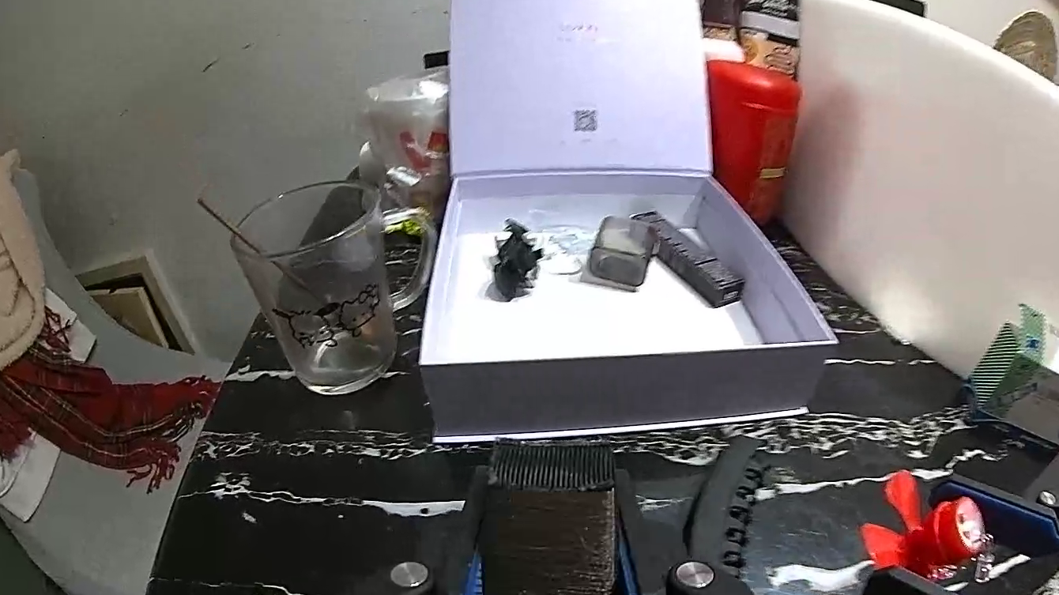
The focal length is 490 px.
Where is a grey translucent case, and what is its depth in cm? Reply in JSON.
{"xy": [619, 253], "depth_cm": 33.9}
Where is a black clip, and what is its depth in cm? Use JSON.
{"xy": [512, 265], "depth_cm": 33.4}
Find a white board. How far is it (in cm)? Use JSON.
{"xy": [944, 177], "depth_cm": 24.4}
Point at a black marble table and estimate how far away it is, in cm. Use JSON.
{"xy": [311, 517], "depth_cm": 22.4}
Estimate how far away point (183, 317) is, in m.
0.74
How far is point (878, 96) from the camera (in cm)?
26.9
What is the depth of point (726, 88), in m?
0.36
